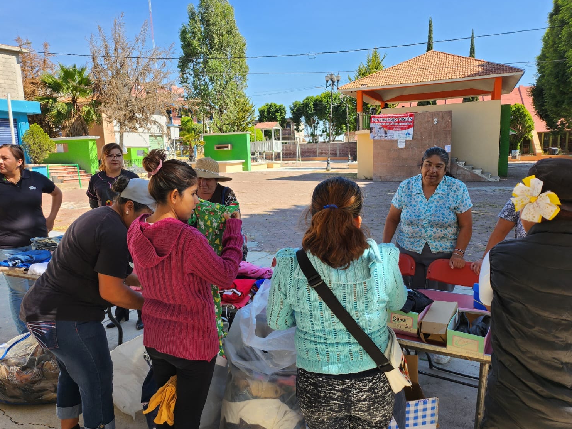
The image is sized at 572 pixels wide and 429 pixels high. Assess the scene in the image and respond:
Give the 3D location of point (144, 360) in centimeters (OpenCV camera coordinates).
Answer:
(-94, 97, 260)

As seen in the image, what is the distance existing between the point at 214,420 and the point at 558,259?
1.96 m

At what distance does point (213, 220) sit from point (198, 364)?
2.48 feet

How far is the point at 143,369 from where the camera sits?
2597 mm

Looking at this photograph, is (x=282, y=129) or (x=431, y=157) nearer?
(x=431, y=157)

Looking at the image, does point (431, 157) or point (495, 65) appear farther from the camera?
point (495, 65)

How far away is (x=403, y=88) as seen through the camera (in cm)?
1952

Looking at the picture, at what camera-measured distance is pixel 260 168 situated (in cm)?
3093

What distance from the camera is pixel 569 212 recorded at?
1.33 metres

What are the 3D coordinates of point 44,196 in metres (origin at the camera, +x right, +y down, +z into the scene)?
(-9.23, -0.67, 14.83)

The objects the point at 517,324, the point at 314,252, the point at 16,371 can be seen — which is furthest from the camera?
the point at 16,371

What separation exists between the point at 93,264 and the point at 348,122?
157ft

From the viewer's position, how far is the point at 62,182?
793 inches

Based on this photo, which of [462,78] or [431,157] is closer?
[431,157]

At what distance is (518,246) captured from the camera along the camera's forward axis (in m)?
1.36

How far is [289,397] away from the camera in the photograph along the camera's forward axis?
2.19 metres

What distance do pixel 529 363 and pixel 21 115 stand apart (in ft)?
75.8

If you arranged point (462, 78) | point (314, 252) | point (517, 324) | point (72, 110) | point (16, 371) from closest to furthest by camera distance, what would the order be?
point (517, 324) < point (314, 252) < point (16, 371) < point (462, 78) < point (72, 110)

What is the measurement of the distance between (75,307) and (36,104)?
2131 centimetres

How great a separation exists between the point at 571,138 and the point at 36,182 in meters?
42.4

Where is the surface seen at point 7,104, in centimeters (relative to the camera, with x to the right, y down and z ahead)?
(-1298, -511, 1800)

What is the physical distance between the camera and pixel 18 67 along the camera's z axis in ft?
63.5

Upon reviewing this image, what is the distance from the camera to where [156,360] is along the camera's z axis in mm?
1894
